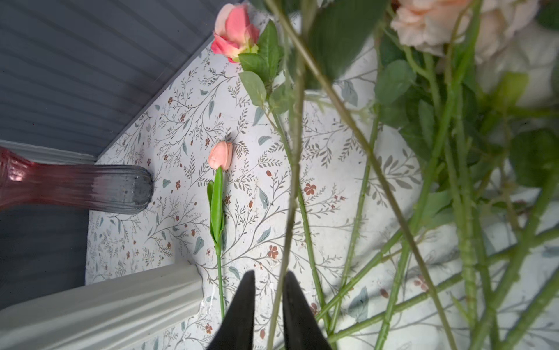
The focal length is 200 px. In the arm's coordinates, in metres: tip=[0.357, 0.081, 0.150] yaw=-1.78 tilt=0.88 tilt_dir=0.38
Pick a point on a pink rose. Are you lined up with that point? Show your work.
Pink rose: at (235, 34)
Going straight down, the gripper lands at: (267, 282)
Offset right in the picture ~ -0.107 m
Offset up in the picture ~ 0.270 m
Picture right, in the arm's axes = (cos(yaw), sin(yaw)) = (cos(-1.78), sin(-1.78)) = (-0.208, -0.978)
Picture up, in the arm's axes = (-sin(yaw), cos(yaw)) = (0.978, -0.208)
Move = offset right * picture right + offset up * picture up = -0.107 * (-0.208, -0.978) + 0.270 * (0.978, -0.208) = (0.286, 0.048) m
Target = tip + move = (0.357, 0.081) + (0.286, 0.048) = (0.643, 0.129) m
Length of the move = sqrt(0.286**2 + 0.048**2) = 0.290 m
Lined up (within 0.02 m)? 0.290 >= 0.02, so no
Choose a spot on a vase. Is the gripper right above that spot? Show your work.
Vase: at (113, 188)
Going straight down, the gripper lands at: (267, 282)
Offset right in the picture ~ -0.404 m
Offset up in the picture ~ 0.084 m
Picture right, in the arm's axes = (cos(yaw), sin(yaw)) = (cos(-1.78), sin(-1.78)) = (-0.208, -0.978)
Picture up, in the arm's axes = (-sin(yaw), cos(yaw)) = (0.978, -0.208)
Move = offset right * picture right + offset up * picture up = -0.404 * (-0.208, -0.978) + 0.084 * (0.978, -0.208) = (0.166, 0.378) m
Target = tip + move = (0.357, 0.081) + (0.166, 0.378) = (0.523, 0.459) m
Length of the move = sqrt(0.166**2 + 0.378**2) = 0.413 m
Lined up (within 0.02 m)? 0.413 >= 0.02, so no
